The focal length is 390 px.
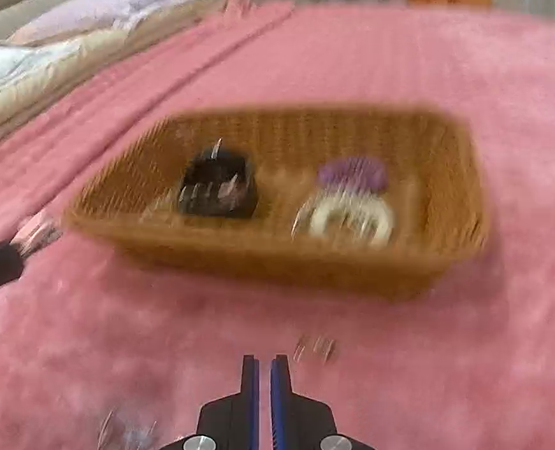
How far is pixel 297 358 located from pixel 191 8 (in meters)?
1.142

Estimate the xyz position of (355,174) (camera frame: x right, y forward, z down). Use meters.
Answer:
(0.062, 0.308, -0.041)

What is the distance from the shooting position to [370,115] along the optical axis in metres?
0.322

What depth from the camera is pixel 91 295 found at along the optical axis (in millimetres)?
281

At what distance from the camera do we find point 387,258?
181mm

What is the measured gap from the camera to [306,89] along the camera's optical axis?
53.9 cm

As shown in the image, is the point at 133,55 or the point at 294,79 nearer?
the point at 294,79

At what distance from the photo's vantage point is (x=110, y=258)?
311mm

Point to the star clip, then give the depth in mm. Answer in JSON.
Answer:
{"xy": [40, 231], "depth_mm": 168}

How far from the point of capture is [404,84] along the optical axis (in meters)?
0.514

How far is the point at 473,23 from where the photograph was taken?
2.921 ft

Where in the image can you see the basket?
(266, 269)

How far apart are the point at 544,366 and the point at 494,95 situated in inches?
16.37

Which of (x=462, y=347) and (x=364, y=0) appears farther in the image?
(x=364, y=0)

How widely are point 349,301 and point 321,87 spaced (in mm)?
389

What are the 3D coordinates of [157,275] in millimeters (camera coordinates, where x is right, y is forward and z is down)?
(-91, 285, 37)

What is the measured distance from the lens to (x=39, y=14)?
3.507ft

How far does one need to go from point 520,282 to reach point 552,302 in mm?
27

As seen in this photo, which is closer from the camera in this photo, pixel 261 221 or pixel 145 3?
pixel 261 221
